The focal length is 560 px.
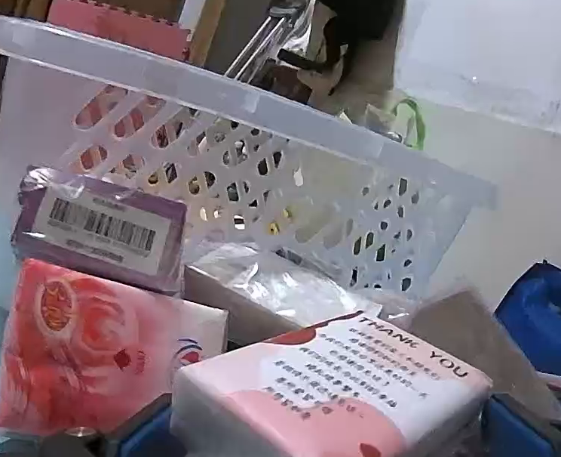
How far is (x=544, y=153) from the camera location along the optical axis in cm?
90.1

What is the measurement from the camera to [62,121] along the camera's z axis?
0.209 meters

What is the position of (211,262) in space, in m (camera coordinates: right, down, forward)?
(-0.026, 0.013, 0.210)

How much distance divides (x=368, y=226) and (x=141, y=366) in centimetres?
14.7

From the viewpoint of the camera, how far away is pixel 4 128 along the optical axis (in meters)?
0.214

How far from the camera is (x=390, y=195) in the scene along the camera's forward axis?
27.3 centimetres

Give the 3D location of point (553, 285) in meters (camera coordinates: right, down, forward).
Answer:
(0.405, 0.080, 0.767)

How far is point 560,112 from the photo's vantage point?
34.66 inches

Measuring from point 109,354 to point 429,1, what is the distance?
131.5 centimetres

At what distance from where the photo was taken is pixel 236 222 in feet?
0.828

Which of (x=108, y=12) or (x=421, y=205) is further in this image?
(x=108, y=12)

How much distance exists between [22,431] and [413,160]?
0.658 ft

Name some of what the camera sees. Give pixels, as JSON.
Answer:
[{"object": "tilted pink-and-white tissue pack", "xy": [334, 418]}]

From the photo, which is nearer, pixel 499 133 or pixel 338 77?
pixel 499 133

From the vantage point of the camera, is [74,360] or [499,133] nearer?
[74,360]

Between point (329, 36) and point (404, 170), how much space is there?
1.210 meters

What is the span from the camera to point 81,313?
6.66 inches

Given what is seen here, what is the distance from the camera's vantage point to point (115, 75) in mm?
199
